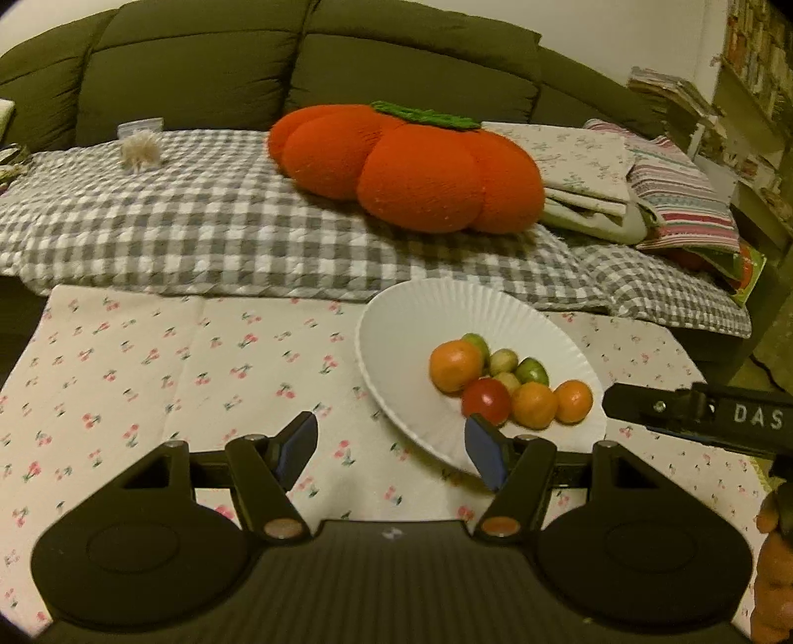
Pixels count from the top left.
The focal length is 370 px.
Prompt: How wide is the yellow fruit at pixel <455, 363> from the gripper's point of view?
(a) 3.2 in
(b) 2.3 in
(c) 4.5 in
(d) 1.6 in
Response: (d)

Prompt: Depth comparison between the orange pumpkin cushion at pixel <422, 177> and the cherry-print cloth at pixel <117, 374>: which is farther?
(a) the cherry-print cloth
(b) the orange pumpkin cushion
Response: (b)

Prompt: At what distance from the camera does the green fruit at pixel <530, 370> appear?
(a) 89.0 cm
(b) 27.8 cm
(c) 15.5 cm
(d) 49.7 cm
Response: (b)

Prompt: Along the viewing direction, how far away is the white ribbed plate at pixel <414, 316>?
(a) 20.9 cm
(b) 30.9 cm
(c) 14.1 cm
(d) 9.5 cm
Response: (b)

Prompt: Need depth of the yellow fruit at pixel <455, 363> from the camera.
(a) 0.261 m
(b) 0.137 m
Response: (a)

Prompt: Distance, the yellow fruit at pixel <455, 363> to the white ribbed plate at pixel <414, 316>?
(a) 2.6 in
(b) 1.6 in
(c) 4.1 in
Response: (a)

